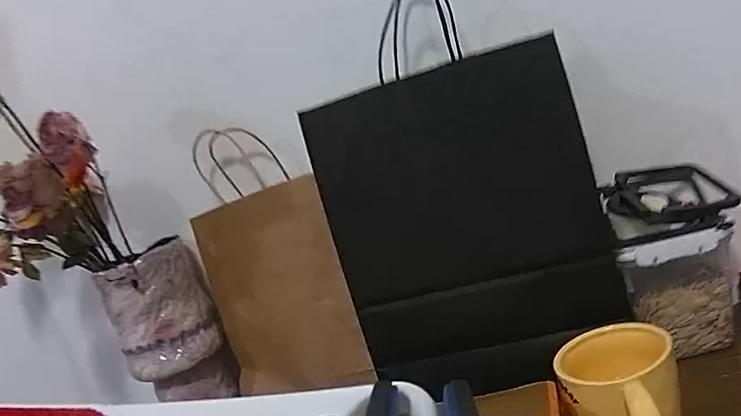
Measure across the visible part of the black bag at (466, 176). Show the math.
Actual size ≈ 24.9 cm
Endpoints: (327, 217), (584, 142)
Apparent size = √((584 − 327)² + (217 − 142)²) = 268 px
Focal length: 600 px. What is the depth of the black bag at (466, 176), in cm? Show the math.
Depth = focal length × actual size / apparent size = 600 × 24.9 / 268 = 55.7 cm
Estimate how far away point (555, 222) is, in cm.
51.8
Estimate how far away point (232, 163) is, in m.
0.70
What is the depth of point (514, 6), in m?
0.58
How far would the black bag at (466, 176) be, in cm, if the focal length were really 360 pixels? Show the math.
Depth = focal length × actual size / apparent size = 360 × 24.9 / 268 = 33.4 cm
